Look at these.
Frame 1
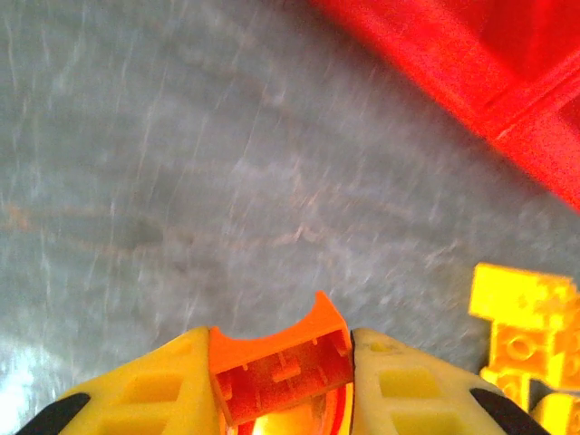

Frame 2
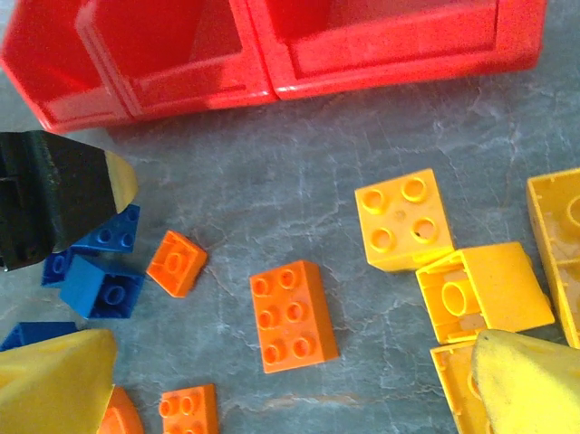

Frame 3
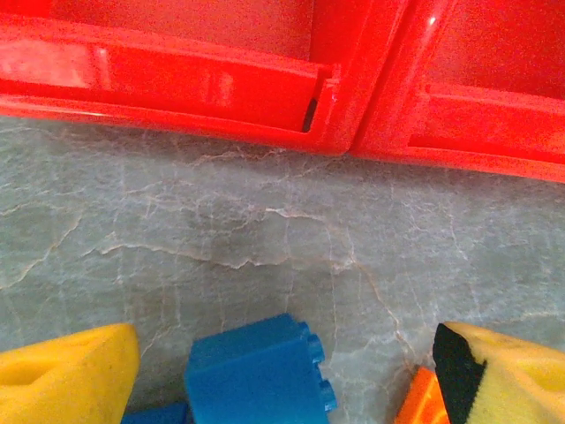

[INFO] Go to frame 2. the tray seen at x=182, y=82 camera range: 8.6 inches
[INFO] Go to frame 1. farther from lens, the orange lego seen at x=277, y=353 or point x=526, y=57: point x=526, y=57
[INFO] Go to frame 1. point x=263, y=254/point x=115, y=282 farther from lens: point x=263, y=254
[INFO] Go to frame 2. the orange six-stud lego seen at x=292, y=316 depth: 6.6 inches
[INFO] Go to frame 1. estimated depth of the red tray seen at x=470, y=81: 6.8 inches
